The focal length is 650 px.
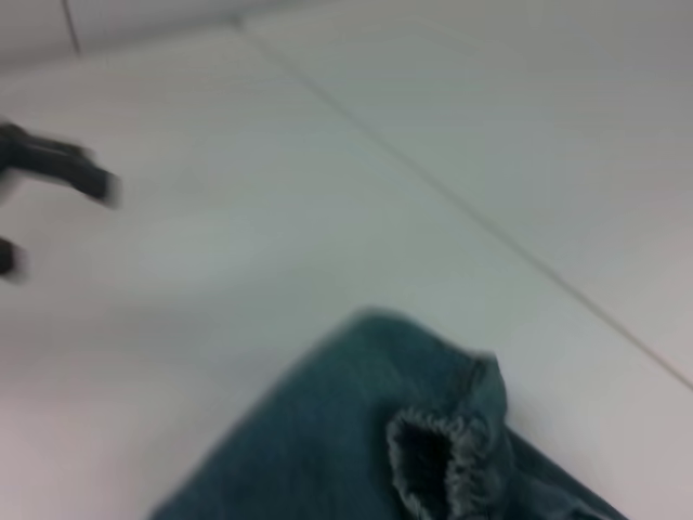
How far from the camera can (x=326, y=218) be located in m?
0.530

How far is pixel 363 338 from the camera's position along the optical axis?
1.415 ft

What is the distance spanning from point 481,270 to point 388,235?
78mm

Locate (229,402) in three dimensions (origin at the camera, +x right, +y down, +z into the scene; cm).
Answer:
(-7.7, 8.7, 40.6)

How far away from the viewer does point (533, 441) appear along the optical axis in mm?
398

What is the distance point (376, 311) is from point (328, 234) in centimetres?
8.9

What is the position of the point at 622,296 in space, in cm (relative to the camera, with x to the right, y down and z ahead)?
(19.7, 2.5, 48.5)

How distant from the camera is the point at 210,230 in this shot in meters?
0.514

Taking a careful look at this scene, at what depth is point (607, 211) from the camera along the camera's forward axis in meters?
0.552

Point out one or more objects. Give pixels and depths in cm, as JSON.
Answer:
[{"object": "shorts", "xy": [433, 466], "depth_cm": 36.4}]

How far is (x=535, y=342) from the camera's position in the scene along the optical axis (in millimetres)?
451

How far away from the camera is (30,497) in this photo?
0.358 m

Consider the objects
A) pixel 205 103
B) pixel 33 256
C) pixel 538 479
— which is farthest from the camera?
pixel 205 103

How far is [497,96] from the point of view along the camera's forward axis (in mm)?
675

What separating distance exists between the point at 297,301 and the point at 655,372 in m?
0.246

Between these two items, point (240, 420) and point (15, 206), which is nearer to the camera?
point (240, 420)

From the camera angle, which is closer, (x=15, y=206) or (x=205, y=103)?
(x=15, y=206)

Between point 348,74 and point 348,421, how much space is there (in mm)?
427
